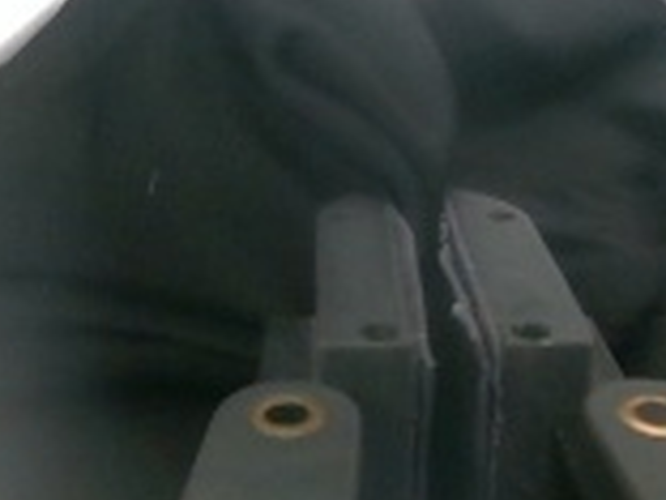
Please tell me the depth of the surface at (642, 412) as seen from the camera. 0.072 m or so.
Is it more than 0.1 m from the camera to the surface at (164, 382)? True or false? true
Report the depth value at the surface at (236, 151). The depth is 0.140 m.
What's the depth to the surface at (411, 335)? About 0.080 m from the camera.
What's the z-distance of the surface at (356, 420) from the camera? It's about 0.071 m away.
Say the depth of the surface at (198, 378). Approximately 0.141 m.
At what distance from the camera does the surface at (177, 220) appear? It's 0.142 m away.
